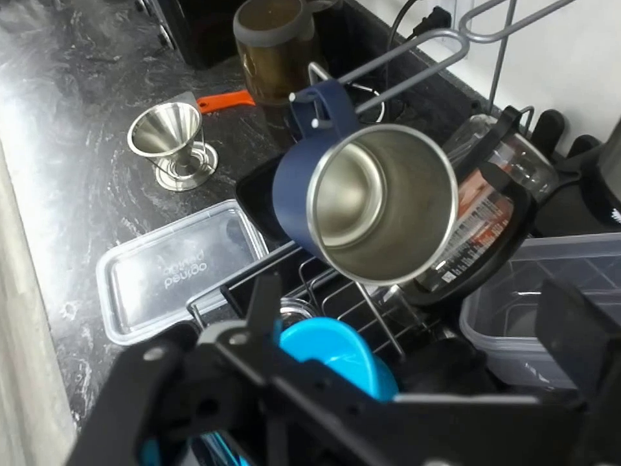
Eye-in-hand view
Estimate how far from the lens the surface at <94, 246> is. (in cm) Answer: Roughly 68.4 cm from the viewpoint.
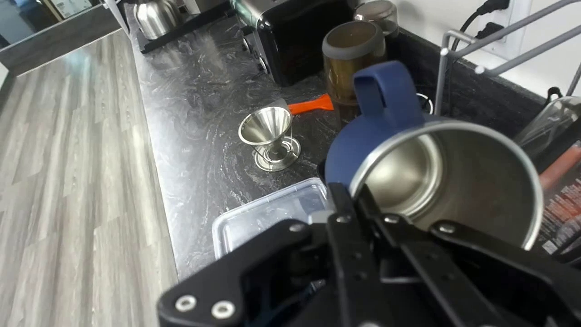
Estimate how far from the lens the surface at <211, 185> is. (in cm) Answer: Roughly 68.2 cm from the viewpoint.
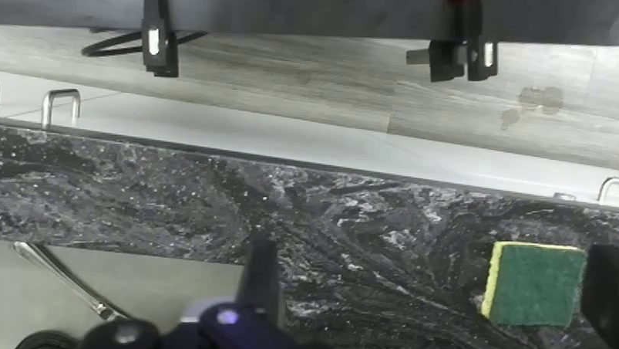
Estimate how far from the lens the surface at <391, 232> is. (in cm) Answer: Roughly 47.7 cm from the viewpoint.
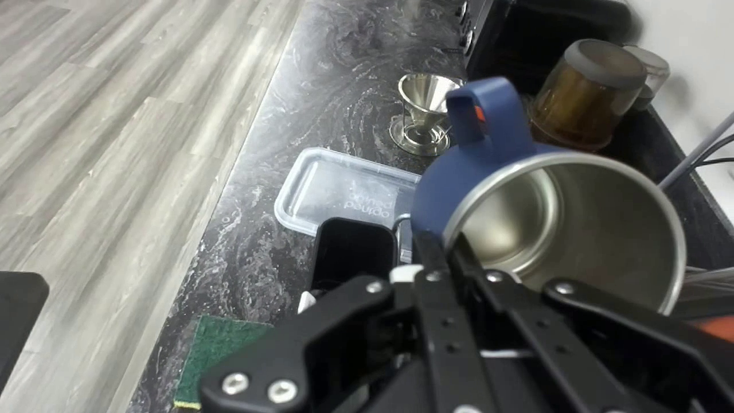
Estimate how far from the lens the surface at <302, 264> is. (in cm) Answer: Roughly 48.1 cm from the viewpoint.
